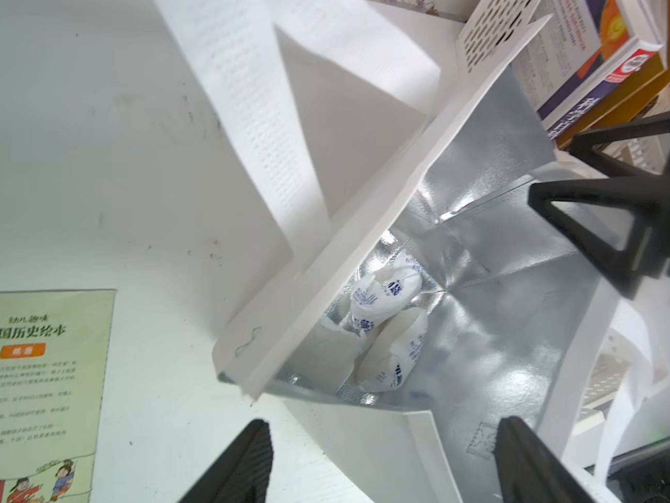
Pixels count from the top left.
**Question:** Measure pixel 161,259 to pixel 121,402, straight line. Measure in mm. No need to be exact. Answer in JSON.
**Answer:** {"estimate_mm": 127}

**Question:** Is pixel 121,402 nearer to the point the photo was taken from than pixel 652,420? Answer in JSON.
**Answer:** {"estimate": true}

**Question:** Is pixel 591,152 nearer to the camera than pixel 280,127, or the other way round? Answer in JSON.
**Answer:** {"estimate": "pixel 280,127"}

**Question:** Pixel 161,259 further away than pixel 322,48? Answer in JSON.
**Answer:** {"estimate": true}

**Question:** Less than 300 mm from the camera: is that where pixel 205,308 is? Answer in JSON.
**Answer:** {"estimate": false}

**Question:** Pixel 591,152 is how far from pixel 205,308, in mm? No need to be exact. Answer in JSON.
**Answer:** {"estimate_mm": 374}

